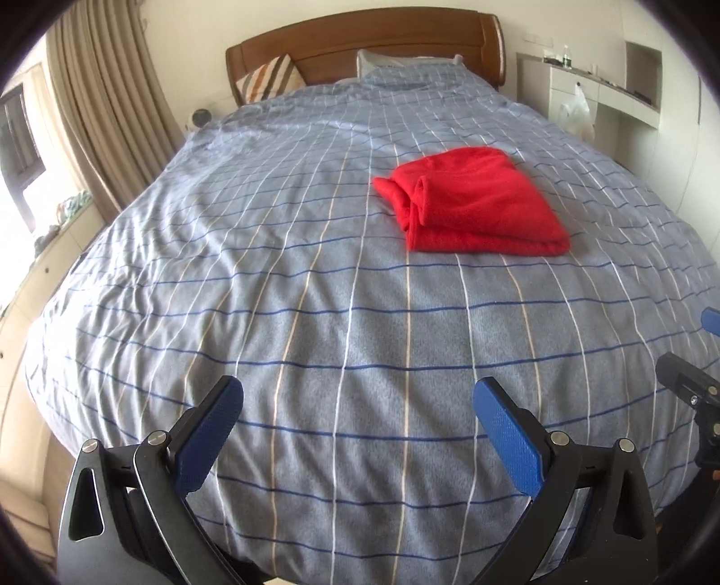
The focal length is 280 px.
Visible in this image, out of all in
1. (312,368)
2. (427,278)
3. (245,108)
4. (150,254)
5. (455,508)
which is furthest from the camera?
(245,108)

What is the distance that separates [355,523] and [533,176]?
50.0 centimetres

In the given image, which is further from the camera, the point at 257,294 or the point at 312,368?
the point at 257,294

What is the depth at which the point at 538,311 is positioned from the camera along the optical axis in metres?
0.20

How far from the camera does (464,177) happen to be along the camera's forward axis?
32.2 centimetres

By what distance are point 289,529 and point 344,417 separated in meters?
0.10

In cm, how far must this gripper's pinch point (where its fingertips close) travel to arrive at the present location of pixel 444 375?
8.5

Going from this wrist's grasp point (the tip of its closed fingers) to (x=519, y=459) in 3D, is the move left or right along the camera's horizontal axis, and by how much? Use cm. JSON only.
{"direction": "right", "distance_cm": 5.1}

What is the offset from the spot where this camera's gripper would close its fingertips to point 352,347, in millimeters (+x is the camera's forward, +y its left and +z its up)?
(83, 3, -3)

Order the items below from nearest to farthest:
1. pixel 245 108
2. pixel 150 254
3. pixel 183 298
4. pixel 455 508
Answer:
pixel 455 508 < pixel 183 298 < pixel 150 254 < pixel 245 108

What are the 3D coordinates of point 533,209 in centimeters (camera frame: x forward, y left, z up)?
(24.1, -18.9, 9.5)

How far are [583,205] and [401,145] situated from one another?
1.179 feet

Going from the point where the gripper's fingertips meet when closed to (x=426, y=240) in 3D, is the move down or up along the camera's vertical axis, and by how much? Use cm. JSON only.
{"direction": "up", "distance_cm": 9.2}

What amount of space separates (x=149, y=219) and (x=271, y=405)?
56.2 centimetres

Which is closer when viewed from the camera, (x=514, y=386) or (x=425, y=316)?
(x=514, y=386)

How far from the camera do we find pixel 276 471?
16.9 centimetres

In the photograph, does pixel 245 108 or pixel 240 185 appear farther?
pixel 245 108

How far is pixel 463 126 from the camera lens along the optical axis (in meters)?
0.56

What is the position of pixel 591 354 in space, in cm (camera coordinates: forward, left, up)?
(16.2, -19.1, -4.5)

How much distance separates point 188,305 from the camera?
281 millimetres

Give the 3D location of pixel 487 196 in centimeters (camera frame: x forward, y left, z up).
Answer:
(26.2, -14.1, 11.0)

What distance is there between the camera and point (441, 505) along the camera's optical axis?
14.2 cm

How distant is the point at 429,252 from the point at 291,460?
0.23 meters

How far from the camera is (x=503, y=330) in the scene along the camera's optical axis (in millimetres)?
195

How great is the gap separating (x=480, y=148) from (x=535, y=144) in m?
0.23

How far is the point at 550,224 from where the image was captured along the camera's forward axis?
0.766 feet

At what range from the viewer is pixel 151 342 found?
0.25 metres
